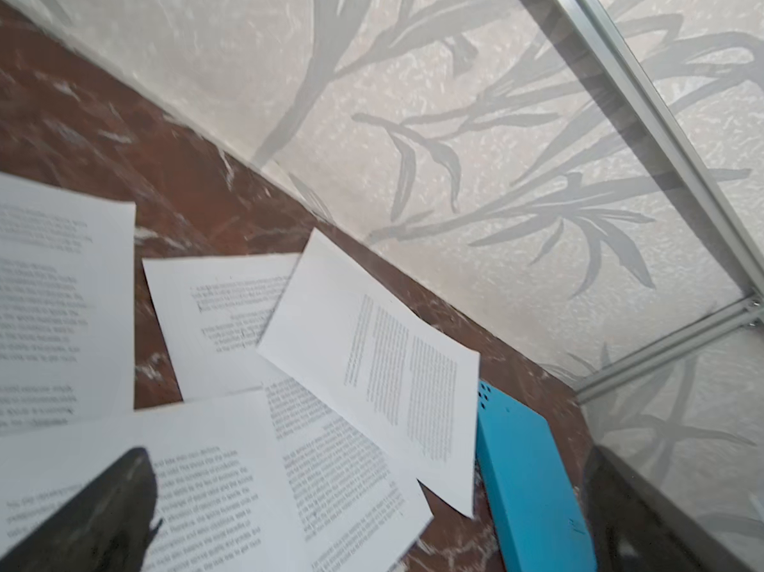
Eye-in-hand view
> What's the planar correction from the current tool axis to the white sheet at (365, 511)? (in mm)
right by 2 mm; down by 293 mm
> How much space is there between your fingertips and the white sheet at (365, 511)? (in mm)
about 340 mm
